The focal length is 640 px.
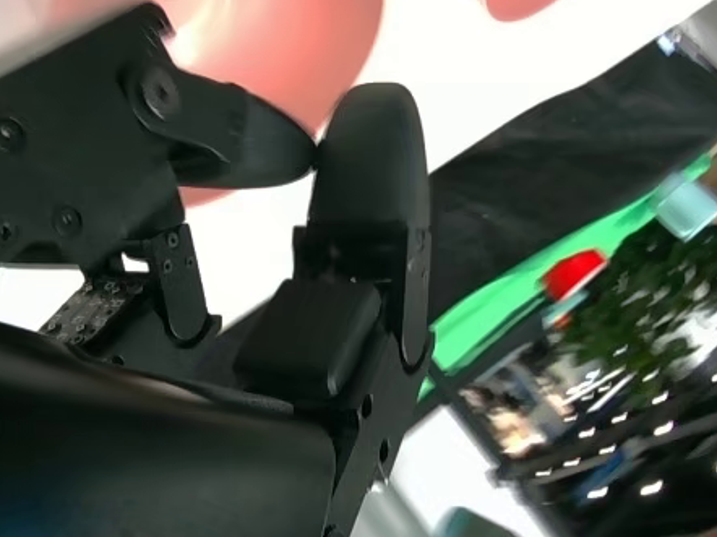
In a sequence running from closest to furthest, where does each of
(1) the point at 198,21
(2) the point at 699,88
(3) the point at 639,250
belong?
(1) the point at 198,21
(2) the point at 699,88
(3) the point at 639,250

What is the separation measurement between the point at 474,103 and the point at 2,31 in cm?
38.1

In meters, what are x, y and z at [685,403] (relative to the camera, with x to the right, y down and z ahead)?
(2.383, 0.983, 4.659)

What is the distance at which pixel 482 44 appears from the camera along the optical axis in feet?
1.48

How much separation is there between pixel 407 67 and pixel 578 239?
544 millimetres

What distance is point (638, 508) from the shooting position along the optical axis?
4.57m

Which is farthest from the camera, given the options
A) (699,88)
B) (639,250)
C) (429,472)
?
(639,250)

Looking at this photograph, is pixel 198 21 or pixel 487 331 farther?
pixel 487 331

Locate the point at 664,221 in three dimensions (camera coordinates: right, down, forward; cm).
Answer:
(46.6, -7.2, 97.6)

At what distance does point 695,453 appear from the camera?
458.8 centimetres

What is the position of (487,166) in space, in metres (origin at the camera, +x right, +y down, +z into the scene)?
(0.174, -0.138, 0.867)

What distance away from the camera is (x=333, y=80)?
0.26 meters

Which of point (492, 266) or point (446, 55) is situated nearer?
point (446, 55)

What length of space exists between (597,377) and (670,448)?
144.7 centimetres

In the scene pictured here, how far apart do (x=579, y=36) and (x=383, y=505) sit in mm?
1908

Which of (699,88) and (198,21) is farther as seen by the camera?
(699,88)

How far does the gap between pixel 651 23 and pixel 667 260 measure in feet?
10.18

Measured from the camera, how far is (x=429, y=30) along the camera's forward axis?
39.0 centimetres

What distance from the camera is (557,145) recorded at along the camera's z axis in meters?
0.90

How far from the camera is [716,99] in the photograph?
966 millimetres

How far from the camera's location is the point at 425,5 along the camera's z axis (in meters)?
0.37

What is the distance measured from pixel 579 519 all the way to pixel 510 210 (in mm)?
4403

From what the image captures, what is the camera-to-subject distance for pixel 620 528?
4508mm
